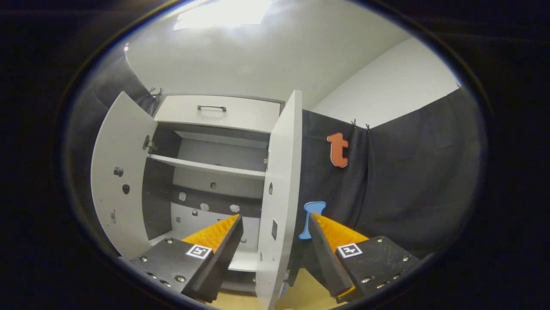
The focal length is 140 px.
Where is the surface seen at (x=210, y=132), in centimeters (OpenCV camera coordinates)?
(-23.4, -10.4, 45.1)

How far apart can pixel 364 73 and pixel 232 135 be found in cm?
169.7

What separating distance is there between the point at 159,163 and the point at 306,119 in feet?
2.903

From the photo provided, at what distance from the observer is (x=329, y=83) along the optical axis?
1.509 m

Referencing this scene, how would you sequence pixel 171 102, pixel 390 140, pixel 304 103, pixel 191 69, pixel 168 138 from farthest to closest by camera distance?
pixel 304 103 → pixel 191 69 → pixel 390 140 → pixel 168 138 → pixel 171 102

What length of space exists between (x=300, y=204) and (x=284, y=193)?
1.881ft

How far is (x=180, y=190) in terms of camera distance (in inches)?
22.51

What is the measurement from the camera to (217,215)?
0.591 metres

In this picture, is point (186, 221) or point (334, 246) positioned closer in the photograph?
point (334, 246)

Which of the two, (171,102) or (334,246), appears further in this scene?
(171,102)

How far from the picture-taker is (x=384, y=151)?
0.698m

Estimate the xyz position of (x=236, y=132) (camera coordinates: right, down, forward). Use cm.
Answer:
(-13.1, -9.5, 44.2)

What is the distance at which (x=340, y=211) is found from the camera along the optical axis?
713 millimetres

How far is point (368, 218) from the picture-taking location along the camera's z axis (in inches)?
25.57

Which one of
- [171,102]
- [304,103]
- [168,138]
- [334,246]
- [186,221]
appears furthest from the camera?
[304,103]

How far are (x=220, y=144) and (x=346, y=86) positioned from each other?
169.7 cm

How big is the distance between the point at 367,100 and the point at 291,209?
1.430m

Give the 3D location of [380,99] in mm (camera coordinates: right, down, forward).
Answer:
(957, -601, 856)

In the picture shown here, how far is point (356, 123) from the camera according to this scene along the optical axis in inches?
44.40

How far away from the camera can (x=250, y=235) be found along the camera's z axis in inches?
23.46

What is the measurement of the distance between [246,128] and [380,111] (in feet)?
3.772

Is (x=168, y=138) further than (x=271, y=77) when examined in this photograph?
No

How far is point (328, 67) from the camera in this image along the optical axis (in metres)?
1.237
